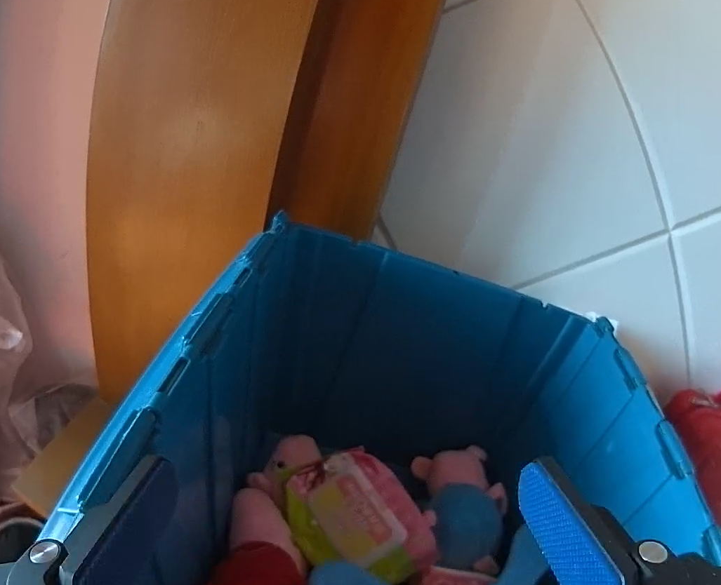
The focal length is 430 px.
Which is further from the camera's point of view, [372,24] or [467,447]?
[467,447]

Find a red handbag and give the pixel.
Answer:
[717, 446]

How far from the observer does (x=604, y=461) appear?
1.157ft

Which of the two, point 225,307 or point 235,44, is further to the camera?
point 235,44

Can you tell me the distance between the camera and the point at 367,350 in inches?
19.83

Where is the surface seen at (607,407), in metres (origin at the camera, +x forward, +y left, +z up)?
(0.384, -0.257, -0.113)

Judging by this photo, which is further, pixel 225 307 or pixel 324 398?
pixel 324 398

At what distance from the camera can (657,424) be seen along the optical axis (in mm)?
307

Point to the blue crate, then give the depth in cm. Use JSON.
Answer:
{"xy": [394, 348], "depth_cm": 50.1}

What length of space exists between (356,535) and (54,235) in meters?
0.922

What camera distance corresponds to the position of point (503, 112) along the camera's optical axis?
53.4cm

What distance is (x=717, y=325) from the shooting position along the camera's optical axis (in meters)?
0.560

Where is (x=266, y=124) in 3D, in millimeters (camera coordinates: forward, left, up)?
(456, 104, 192)

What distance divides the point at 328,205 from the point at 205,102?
203 mm

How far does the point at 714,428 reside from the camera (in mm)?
486

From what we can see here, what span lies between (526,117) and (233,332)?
1.572ft

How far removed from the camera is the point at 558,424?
45.3 cm

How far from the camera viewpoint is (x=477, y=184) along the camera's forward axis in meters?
0.583

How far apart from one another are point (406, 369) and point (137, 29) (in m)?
0.558
